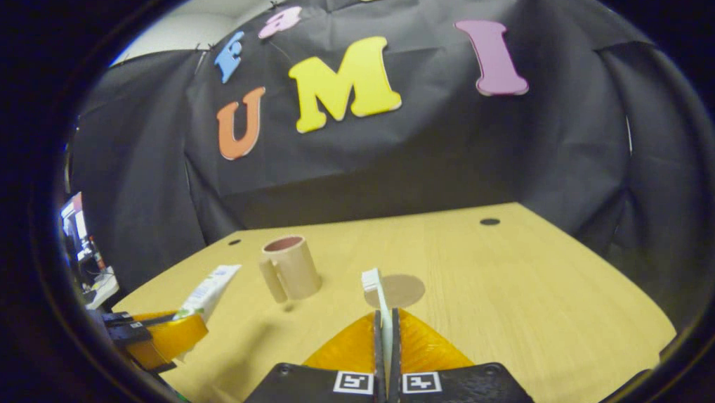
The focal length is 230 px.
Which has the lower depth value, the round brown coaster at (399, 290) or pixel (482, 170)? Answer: The round brown coaster at (399, 290).
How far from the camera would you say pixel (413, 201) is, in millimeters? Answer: 685 millimeters.
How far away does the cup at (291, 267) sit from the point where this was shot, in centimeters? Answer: 32.7 centimeters.
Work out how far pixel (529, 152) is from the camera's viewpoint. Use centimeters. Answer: 48.3 centimeters.
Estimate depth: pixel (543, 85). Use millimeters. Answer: 364 millimeters.
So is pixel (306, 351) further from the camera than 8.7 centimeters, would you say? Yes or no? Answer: Yes.
